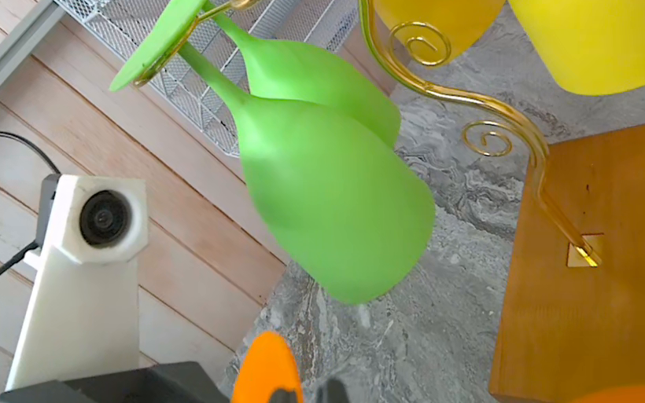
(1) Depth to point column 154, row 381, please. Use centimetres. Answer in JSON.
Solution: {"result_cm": 18.4}
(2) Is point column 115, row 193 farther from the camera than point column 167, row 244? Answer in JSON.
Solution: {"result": false}
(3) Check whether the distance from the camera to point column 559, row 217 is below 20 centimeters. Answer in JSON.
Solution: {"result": false}
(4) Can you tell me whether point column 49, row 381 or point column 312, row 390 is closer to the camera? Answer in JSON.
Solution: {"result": "point column 49, row 381"}
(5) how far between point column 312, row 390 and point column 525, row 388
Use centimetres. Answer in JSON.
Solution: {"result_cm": 24.6}
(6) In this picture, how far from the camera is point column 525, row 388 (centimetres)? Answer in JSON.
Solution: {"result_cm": 39.8}
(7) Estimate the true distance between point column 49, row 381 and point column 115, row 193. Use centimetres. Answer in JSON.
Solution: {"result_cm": 6.5}
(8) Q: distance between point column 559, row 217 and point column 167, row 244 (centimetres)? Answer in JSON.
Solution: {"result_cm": 51.7}
